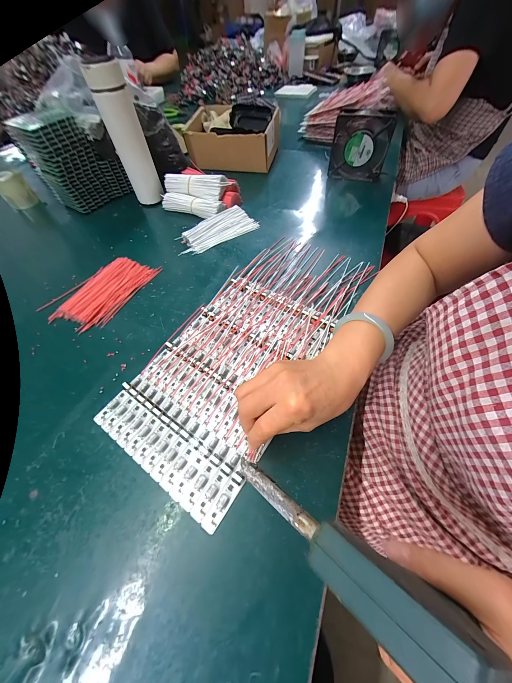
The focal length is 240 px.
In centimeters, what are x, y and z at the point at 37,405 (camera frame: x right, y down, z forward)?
(-27.8, 8.1, 30.5)

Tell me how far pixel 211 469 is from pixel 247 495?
0.149 ft

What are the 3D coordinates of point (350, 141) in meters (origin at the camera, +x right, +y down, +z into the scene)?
(0.208, -0.439, 0.528)

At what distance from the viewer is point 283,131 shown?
102.4cm

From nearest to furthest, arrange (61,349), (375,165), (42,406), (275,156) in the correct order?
1. (42,406)
2. (61,349)
3. (375,165)
4. (275,156)

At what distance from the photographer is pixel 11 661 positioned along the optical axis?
19.1cm

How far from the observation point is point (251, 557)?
0.716 ft

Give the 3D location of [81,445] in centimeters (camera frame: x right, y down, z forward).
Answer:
(-20.2, 12.0, 27.9)

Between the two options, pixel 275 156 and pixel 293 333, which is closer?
pixel 293 333

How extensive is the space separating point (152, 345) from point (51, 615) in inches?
10.73

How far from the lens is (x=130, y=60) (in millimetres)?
685

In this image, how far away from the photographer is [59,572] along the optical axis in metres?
0.218

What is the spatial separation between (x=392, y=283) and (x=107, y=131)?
60.4 centimetres

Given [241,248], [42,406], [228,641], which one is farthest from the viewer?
[241,248]

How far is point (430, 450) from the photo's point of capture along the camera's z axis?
26.8 centimetres

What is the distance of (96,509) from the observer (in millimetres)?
244

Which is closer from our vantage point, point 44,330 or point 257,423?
point 257,423

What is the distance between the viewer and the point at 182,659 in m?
0.188

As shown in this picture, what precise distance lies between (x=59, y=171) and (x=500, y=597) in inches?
32.45

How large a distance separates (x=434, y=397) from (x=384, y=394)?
11.8cm

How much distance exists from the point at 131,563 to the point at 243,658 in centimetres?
11.8

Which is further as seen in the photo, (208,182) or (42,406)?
(208,182)

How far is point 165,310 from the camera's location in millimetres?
394
